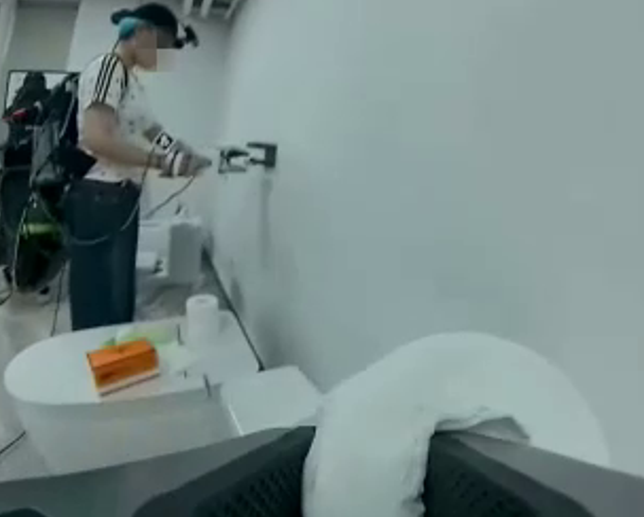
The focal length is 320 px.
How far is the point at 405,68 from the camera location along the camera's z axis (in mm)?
620

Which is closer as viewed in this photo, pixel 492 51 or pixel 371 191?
pixel 492 51

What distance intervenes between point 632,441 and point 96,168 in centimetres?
145.4

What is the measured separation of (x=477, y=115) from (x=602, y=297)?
0.339 m

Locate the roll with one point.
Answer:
(409,424)

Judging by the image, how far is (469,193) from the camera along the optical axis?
1.583 ft

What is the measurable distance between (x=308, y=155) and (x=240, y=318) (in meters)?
1.160

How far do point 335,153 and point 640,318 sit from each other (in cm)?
79.5

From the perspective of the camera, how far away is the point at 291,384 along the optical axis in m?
0.404

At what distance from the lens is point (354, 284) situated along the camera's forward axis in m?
0.786

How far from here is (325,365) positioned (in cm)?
92.6

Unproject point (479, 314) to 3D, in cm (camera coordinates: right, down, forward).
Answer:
(24.5, 8.8, 45.8)

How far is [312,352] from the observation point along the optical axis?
99.9cm

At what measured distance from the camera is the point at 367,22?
2.472ft

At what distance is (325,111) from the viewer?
950mm

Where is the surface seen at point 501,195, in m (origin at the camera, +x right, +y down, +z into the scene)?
(0.264, -0.096, 0.428)

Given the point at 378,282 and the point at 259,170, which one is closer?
the point at 378,282

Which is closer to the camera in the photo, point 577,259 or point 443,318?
point 577,259
